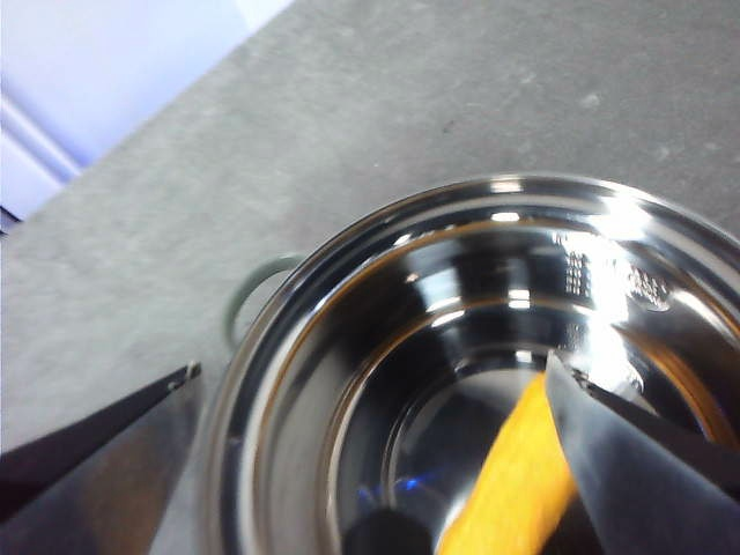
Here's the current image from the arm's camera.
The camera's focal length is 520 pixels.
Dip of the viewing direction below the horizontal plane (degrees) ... 53
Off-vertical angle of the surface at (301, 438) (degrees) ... 4
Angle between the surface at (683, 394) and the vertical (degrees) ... 23
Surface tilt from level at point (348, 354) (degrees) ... 84
